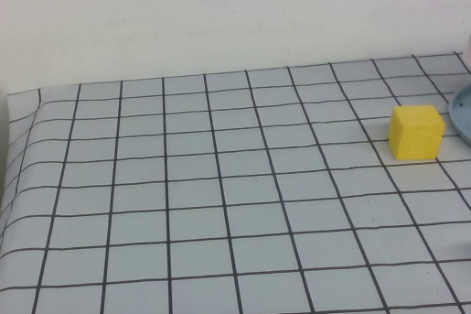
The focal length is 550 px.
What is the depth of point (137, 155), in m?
0.525
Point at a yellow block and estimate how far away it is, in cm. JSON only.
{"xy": [417, 125], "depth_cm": 48.4}
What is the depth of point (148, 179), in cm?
49.5
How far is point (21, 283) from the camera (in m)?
0.402
